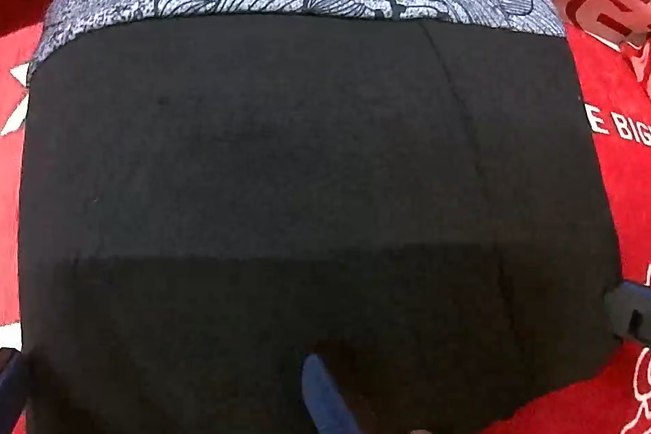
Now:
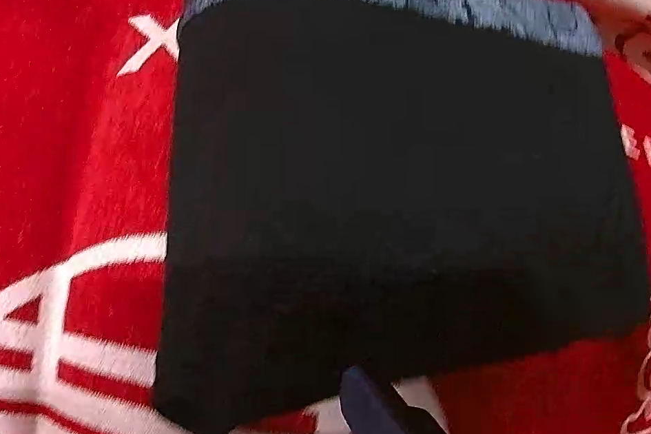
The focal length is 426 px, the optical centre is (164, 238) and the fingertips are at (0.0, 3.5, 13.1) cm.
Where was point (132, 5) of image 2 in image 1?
[13, 54]
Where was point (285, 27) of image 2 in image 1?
[149, 58]
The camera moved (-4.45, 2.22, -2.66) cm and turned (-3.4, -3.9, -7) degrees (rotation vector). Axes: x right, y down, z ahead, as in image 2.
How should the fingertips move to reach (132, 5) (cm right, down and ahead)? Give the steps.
Same point in image 1: (13, 54)
Lens distortion: too large to triangulate
Estimated depth ≈ 28.5 cm
Right of the camera ≈ -2.4 cm
Down from the camera ≈ -17.5 cm
From the fingertips = (right, down, depth) - fingertips = (-2.4, -17.5, 28.5) - (0.0, 3.5, 13.1) = (-2.4, -21.0, 15.4) cm
Would the fingertips close on that exact spot? no
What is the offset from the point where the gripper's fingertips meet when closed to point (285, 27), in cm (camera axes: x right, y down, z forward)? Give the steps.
Same point in image 1: (149, 58)
Lens distortion: too large to triangulate
Estimated depth ≈ 15.5 cm
Right of the camera ≈ 5.0 cm
Down from the camera ≈ -8.7 cm
From the fingertips = (right, down, depth) - fingertips = (5.0, -8.7, 15.5) - (0.0, 3.5, 13.1) = (5.0, -12.2, 2.4) cm
Would the fingertips close on that exact spot? no
